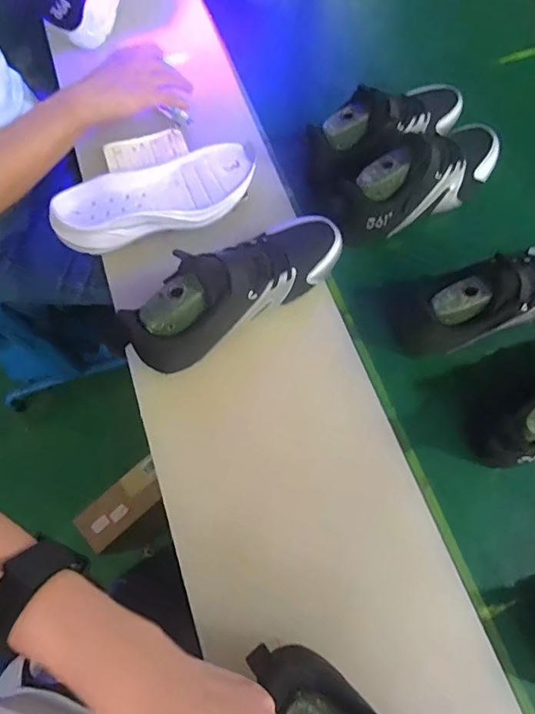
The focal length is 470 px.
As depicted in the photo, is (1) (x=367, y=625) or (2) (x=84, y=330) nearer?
(1) (x=367, y=625)

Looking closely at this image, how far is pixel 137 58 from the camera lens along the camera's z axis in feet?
1.784

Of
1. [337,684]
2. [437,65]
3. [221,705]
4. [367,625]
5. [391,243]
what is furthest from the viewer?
[437,65]

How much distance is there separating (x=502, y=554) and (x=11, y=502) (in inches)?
44.36

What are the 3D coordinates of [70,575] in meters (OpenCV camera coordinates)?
(-0.124, 0.137, 0.293)

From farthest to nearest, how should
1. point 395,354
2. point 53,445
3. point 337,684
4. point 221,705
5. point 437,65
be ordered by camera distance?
point 53,445 > point 437,65 > point 395,354 > point 337,684 > point 221,705

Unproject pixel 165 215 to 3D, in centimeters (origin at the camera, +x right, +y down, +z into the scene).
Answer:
(-11.3, -15.7, 52.0)

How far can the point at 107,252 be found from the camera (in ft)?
1.722

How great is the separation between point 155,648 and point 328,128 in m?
0.552

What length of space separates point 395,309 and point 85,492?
975 mm

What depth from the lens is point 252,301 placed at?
1.493 feet

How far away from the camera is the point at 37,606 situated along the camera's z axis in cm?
26.9

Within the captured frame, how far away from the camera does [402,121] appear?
585mm

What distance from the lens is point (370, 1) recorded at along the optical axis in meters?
0.796

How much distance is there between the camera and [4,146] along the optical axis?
48.0 cm

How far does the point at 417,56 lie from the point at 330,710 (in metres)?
0.858

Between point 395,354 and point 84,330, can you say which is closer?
point 395,354

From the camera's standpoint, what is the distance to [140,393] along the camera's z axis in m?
0.477

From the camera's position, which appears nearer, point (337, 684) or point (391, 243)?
point (337, 684)

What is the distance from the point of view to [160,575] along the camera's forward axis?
0.527 metres

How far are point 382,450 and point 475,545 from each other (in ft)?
0.475

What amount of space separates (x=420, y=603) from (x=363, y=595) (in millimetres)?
49

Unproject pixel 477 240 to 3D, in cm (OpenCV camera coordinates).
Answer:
(27.7, -15.4, 61.8)
